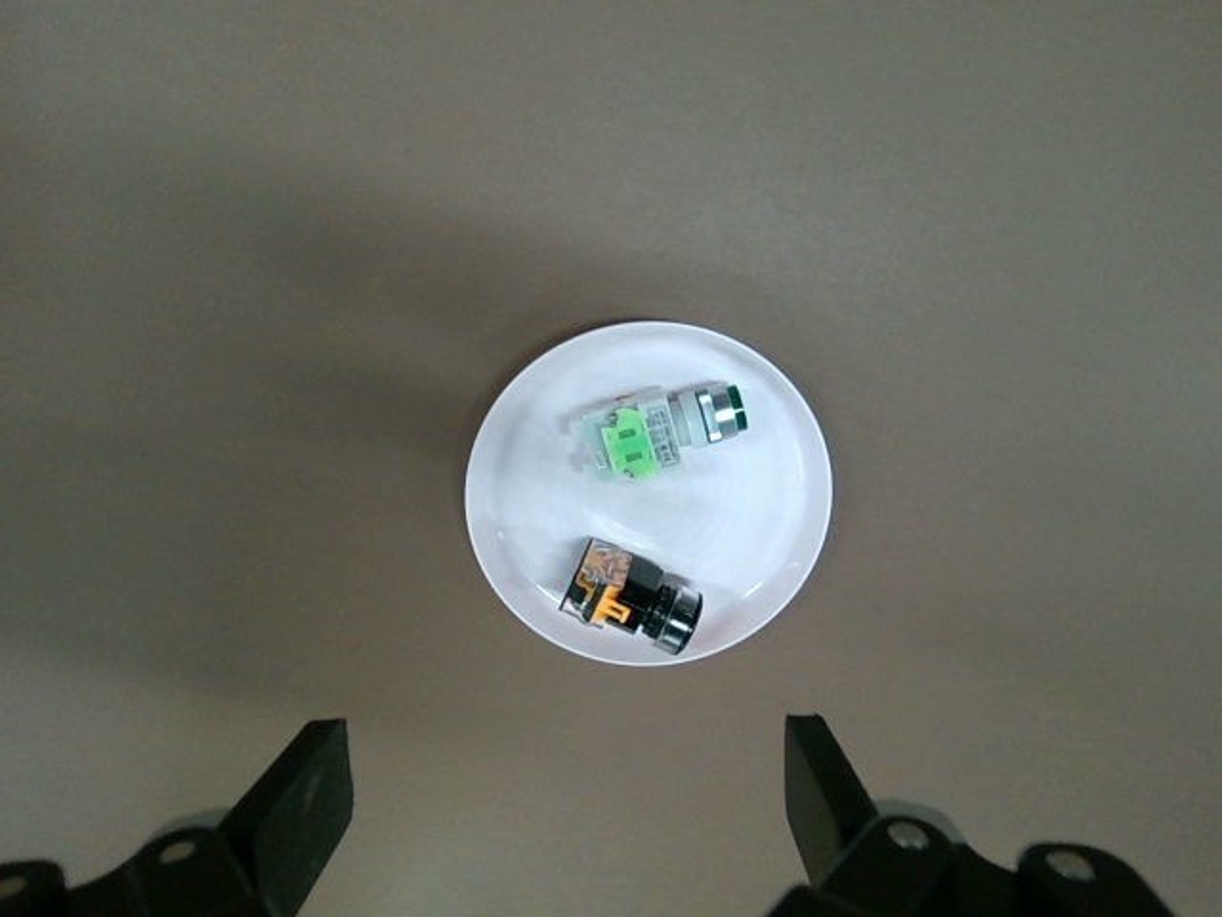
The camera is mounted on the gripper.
How wide should I open the fingers to get around the plate located at (x=732, y=520)?
[a] 18.4 centimetres
[b] 31.4 centimetres

[a]

